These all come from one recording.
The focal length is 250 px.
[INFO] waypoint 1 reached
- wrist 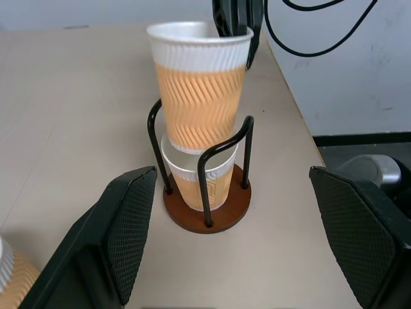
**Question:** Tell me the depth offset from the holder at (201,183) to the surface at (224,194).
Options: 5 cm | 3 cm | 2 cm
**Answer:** 5 cm

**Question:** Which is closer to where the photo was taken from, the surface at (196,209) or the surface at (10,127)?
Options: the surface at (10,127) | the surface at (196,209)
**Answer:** the surface at (196,209)

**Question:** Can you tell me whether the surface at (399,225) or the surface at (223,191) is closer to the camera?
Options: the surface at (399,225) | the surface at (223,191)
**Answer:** the surface at (399,225)

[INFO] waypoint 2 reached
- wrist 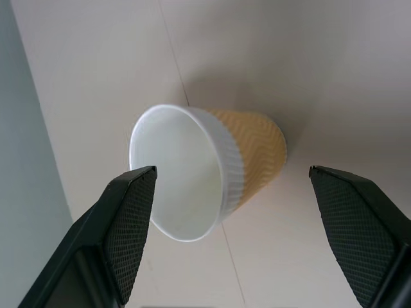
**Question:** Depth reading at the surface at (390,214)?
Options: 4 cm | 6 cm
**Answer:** 6 cm

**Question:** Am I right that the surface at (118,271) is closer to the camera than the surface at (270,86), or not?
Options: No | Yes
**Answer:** Yes

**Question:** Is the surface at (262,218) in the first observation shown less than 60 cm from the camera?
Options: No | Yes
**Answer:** Yes

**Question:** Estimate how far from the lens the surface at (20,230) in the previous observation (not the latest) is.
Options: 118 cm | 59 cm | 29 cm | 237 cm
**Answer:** 29 cm

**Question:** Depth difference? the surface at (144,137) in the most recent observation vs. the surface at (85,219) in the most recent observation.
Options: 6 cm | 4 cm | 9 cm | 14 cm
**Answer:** 9 cm

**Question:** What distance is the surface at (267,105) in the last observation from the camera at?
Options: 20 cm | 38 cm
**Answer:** 20 cm

